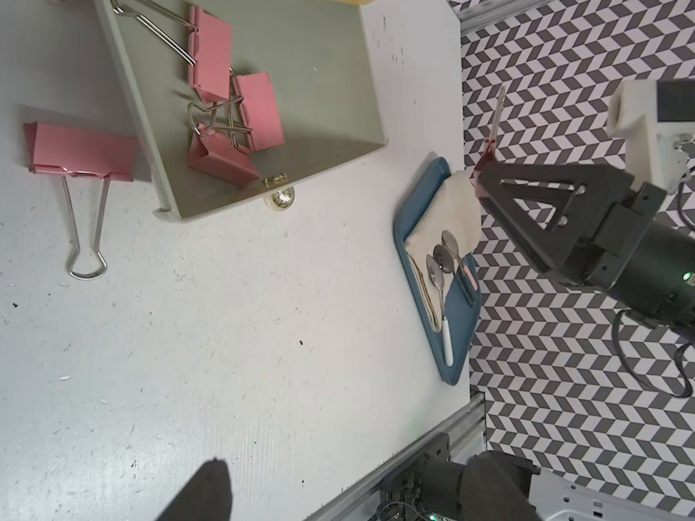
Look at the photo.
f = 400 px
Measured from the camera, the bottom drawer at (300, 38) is 323 mm away.
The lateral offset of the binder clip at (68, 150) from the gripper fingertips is 144 mm left.
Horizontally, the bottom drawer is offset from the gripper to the left.
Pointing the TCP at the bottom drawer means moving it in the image up.
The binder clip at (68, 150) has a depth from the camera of 224 mm.
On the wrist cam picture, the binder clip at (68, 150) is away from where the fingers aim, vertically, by 28 mm up.
